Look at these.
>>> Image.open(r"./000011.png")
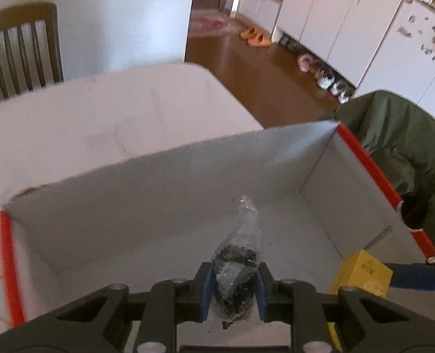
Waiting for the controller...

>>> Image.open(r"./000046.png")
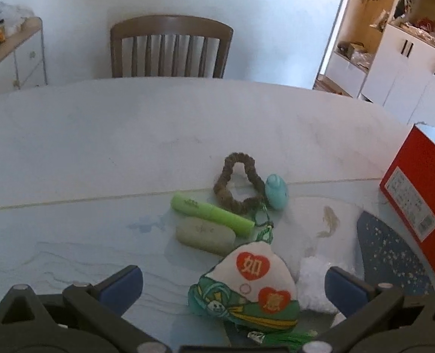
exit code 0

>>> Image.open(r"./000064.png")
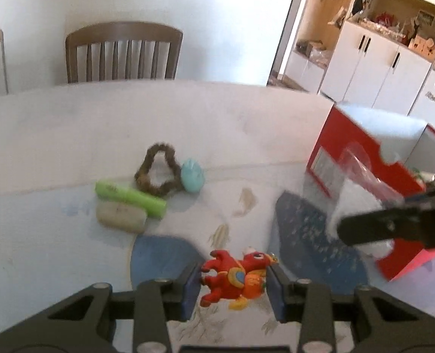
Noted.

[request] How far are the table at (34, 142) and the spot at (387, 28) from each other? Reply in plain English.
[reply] I get 259.6 cm.
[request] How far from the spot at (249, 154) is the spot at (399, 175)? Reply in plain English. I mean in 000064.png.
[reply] That's roughly 20.6 cm.
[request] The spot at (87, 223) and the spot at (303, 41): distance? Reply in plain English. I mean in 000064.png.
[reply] They're about 314.3 cm apart.
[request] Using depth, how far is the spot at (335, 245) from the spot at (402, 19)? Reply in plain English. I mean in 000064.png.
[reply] Close to 266.2 cm.
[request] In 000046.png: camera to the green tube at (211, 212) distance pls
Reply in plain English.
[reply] It's about 25.1 cm away.
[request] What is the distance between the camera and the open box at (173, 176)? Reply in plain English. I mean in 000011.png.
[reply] About 20.3 cm.
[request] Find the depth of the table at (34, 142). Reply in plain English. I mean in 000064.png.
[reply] 33.4 cm.
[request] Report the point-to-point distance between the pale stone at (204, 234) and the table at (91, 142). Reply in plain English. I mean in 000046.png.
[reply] I get 20.0 cm.
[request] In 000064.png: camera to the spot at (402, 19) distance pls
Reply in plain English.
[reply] 184.5 cm, roughly.
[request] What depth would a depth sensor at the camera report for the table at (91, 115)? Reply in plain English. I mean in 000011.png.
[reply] Maybe 35.7 cm.
